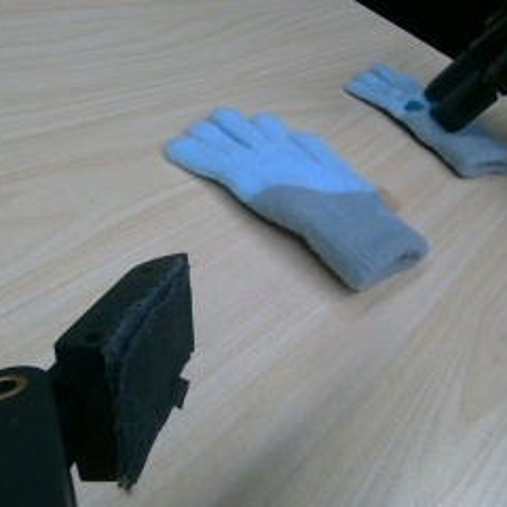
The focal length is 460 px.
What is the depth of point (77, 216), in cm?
18.6
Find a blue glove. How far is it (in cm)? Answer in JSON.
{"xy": [275, 163], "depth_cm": 23.0}
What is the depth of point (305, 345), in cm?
17.8
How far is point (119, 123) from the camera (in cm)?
23.4
